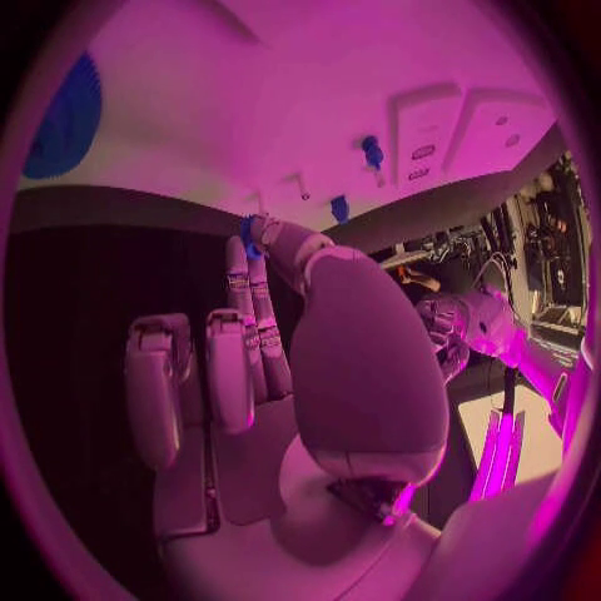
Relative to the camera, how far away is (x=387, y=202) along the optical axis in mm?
216

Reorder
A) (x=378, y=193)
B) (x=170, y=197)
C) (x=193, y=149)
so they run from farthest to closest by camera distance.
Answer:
(x=378, y=193) > (x=170, y=197) > (x=193, y=149)

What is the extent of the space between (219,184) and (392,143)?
14.9cm

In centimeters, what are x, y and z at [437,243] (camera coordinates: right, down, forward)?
(118.6, -38.1, 109.1)

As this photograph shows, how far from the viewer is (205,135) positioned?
0.245ft

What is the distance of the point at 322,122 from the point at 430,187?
7.69 inches

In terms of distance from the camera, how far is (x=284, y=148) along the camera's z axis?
0.104m

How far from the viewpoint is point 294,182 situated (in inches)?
5.71

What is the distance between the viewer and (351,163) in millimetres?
132

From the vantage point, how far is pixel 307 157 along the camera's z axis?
11.8 cm

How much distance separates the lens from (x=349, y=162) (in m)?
0.130

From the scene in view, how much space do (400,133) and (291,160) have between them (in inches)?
3.48

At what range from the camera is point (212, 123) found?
69 mm

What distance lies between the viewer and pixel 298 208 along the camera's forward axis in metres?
0.195

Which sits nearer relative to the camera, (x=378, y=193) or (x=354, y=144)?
(x=354, y=144)

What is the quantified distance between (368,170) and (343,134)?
6.1cm

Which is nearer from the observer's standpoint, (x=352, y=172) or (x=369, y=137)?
(x=369, y=137)

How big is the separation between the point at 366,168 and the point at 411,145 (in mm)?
49

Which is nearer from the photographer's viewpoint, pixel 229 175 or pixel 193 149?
pixel 193 149

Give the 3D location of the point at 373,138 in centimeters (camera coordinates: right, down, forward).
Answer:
(6.2, -10.3, 10.3)

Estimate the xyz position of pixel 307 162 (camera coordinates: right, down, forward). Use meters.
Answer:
(0.010, -0.092, 0.123)

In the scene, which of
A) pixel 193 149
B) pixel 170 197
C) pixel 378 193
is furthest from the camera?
pixel 378 193
